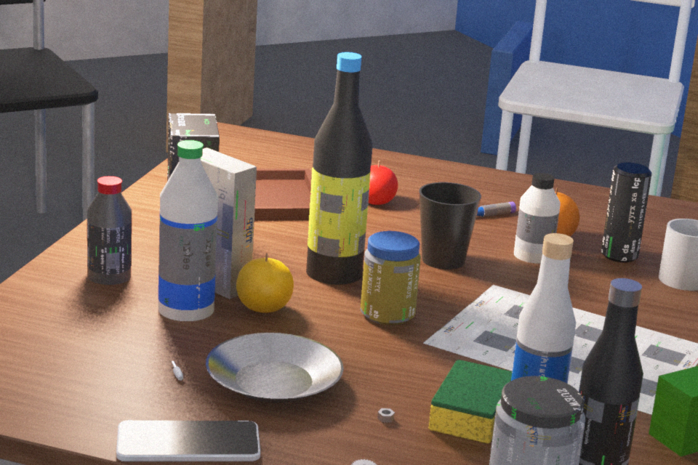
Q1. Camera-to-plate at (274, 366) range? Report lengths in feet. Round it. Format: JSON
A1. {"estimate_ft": 5}

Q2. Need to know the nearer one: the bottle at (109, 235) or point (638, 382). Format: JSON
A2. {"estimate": "point (638, 382)"}

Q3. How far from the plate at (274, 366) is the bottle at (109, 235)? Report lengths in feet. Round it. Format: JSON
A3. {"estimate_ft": 1}

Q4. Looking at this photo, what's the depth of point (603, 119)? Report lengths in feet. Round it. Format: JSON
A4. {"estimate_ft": 12}

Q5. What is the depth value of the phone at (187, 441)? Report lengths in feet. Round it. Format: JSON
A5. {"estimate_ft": 5}

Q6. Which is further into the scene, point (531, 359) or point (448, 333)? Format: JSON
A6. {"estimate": "point (448, 333)"}

